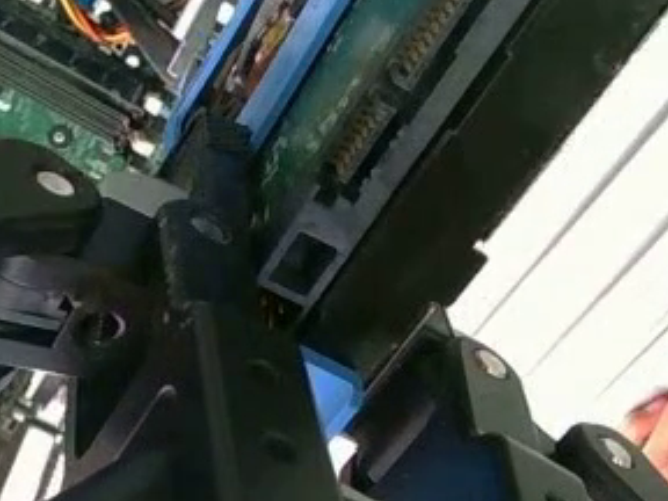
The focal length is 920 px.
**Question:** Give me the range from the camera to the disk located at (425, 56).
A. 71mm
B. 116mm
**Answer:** B.

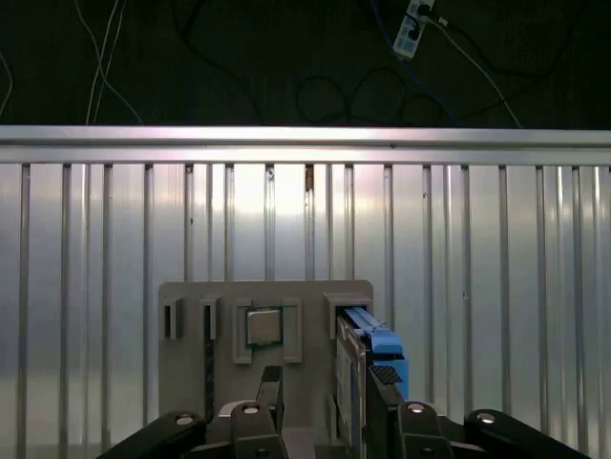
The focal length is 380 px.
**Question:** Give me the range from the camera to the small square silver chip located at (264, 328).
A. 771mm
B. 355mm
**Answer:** B.

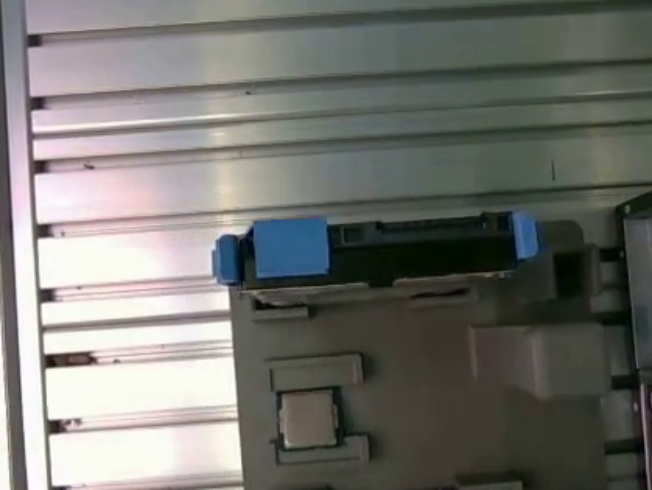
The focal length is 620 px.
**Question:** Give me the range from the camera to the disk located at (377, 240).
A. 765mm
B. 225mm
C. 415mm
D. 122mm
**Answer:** B.

